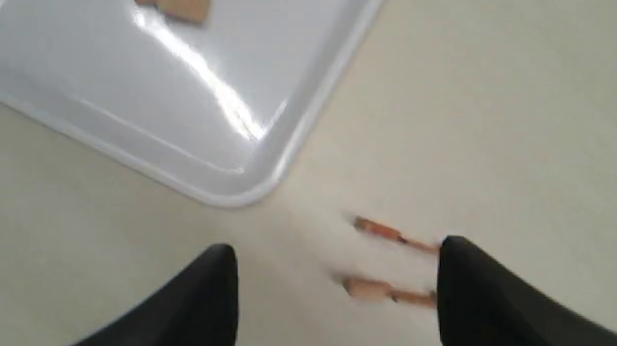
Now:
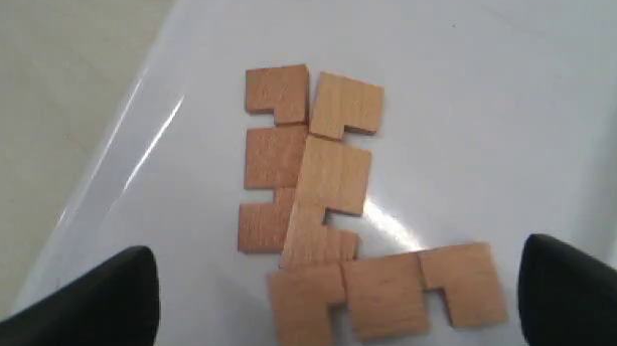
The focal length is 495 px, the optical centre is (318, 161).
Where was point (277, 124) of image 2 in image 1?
out of view
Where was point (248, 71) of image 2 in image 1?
out of view
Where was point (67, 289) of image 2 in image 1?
on the gripper
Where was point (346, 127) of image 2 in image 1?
out of view
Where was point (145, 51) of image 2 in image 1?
out of view
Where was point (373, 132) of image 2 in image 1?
out of view
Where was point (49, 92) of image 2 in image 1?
out of view
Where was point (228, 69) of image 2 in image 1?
out of view
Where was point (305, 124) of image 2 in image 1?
out of view
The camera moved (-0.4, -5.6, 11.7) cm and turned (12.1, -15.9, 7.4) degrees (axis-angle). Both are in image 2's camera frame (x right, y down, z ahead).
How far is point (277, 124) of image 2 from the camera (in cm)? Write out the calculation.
Match in image 1: out of view, so can't triangulate
Depth ≈ 19.9 cm
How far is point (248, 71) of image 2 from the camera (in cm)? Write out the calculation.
Match in image 1: out of view, so can't triangulate
Depth ≈ 20.9 cm
